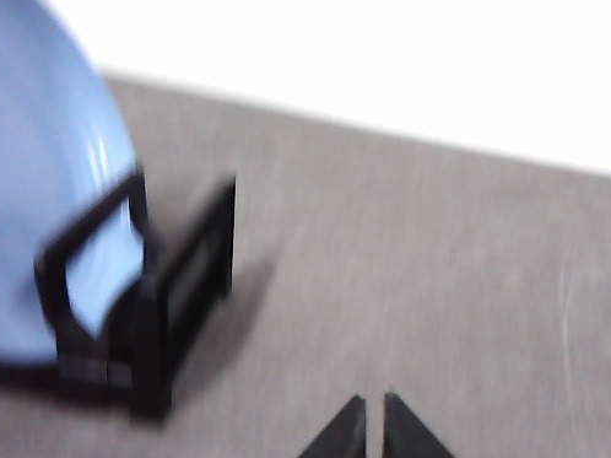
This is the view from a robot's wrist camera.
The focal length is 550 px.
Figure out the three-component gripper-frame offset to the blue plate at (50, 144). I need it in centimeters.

left by 18.8, up by 2.9, forward by 22.6

